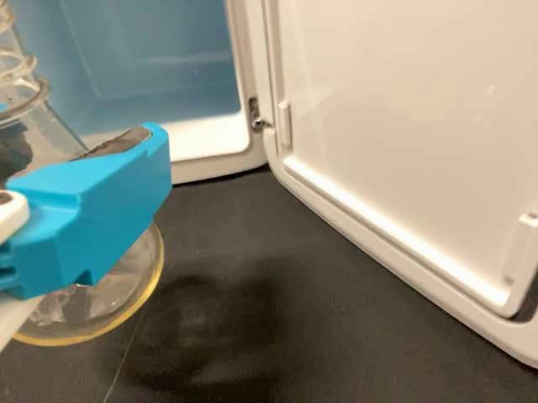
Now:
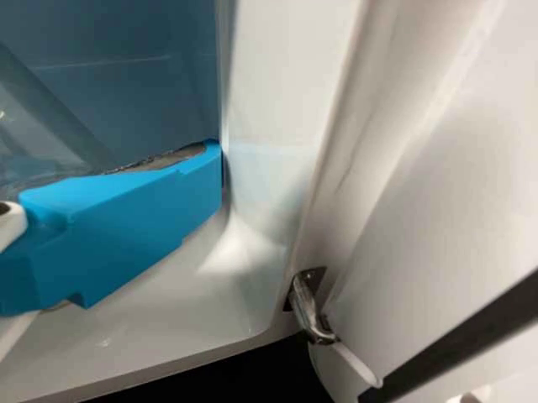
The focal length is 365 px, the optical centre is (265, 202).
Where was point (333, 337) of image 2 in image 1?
[261, 120]
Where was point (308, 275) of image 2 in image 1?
[251, 101]
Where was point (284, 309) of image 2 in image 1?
[249, 128]
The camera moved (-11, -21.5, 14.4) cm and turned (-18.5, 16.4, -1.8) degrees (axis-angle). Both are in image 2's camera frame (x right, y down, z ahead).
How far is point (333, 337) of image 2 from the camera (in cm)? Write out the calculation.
Match in image 1: (261, 120)
Lens distortion: small
Corrected for the turn = (261, 120) rotated by (18.5, -16.4, 1.8) degrees = (149, -29)
Shift in y = -29 - 337 = -366 px
Pixels from centre = -29 - 202 = -231 px
Depth = (focal length × move down - pixels from centre × move ahead) / shift = (365 × (-21.5) - (-231) × 14.4) / (-366) = (-7847.5 - (-3326.4)) / (-366) = -4521.1 / (-366) = 12.4 cm
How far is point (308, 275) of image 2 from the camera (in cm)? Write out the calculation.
Match in image 1: (251, 101)
Lens distortion: small
Corrected for the turn = (251, 101) rotated by (18.5, -16.4, 1.8) degrees = (135, -58)
Shift in y = -58 - 275 = -333 px
Pixels from centre = -58 - 202 = -260 px
Depth = (focal length × move down - pixels from centre × move ahead) / shift = (365 × (-21.5) - (-260) × 14.4) / (-333) = (-7847.5 - (-3744)) / (-333) = -4103.5 / (-333) = 12.3 cm
